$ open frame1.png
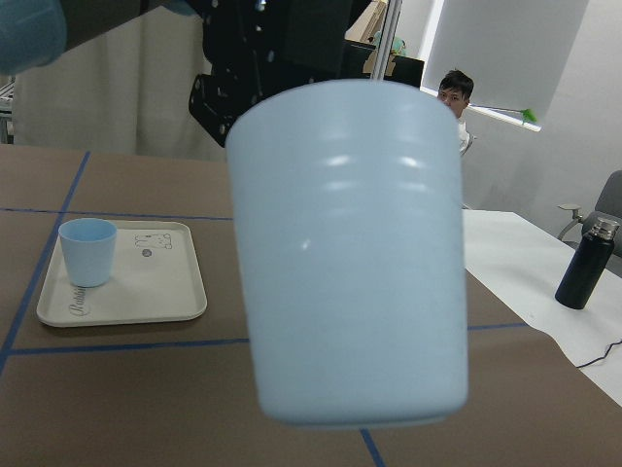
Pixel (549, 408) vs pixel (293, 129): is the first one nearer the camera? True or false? false
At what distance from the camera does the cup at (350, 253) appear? 11.9 cm
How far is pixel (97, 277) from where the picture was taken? 67.6 cm
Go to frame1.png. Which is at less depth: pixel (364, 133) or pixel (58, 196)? pixel (364, 133)
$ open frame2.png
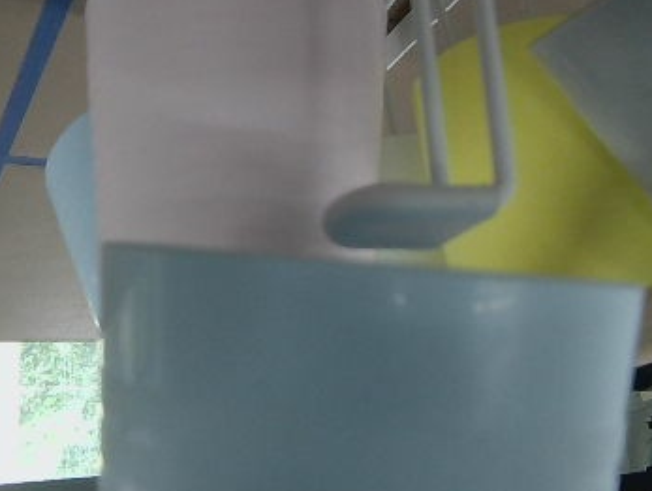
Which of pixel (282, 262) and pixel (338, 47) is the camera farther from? pixel (338, 47)
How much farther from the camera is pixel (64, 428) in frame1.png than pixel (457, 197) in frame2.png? 32.1 cm
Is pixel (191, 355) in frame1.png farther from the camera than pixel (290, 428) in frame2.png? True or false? true
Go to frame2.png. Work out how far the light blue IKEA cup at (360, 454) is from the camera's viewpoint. 7.9 cm
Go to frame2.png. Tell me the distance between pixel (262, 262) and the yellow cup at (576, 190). 15.9 cm
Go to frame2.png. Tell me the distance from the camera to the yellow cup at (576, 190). 22.1 cm
